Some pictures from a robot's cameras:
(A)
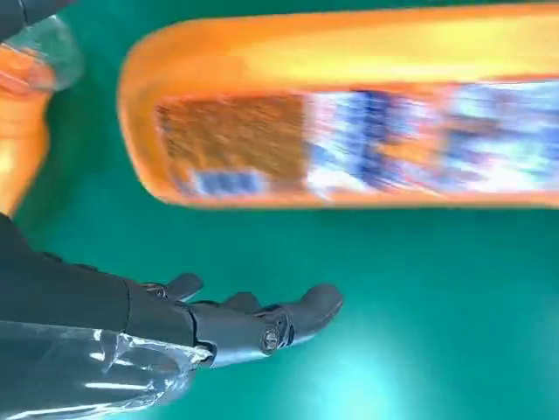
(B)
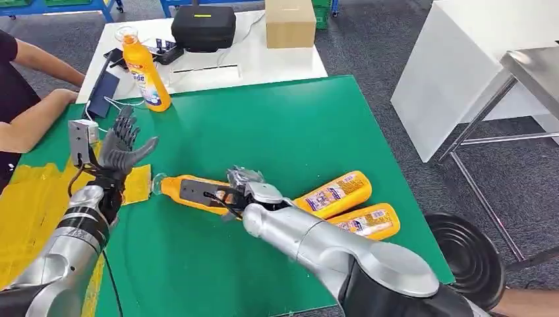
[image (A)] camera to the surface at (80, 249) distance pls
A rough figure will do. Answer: Approx. 342 mm
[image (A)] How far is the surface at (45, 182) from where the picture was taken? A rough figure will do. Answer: Approx. 301 mm
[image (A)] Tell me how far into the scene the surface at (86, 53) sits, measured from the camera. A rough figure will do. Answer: Approx. 233 mm
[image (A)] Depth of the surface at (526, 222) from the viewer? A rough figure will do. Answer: Approx. 264 mm
